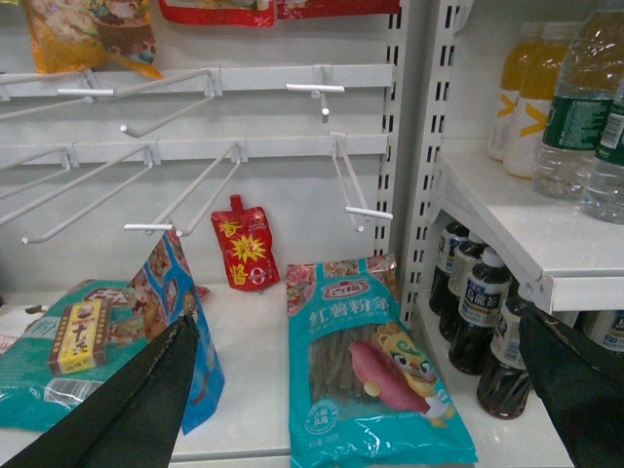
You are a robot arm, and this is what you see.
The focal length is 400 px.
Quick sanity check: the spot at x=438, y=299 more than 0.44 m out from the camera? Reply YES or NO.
YES

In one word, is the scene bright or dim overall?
Bright

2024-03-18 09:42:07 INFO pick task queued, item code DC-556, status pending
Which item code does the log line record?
DC-556

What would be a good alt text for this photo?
White store shelves with empty hanging hooks, colourful food packets and several bottles.

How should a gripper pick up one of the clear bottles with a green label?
Grip it gently around the body and keep it upright so the thin plastic isn't crushed.

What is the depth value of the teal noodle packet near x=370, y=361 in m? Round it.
0.51 m

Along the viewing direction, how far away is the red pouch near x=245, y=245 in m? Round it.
0.69 m

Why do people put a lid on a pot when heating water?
A lid keeps heat in, so the water boils sooner.

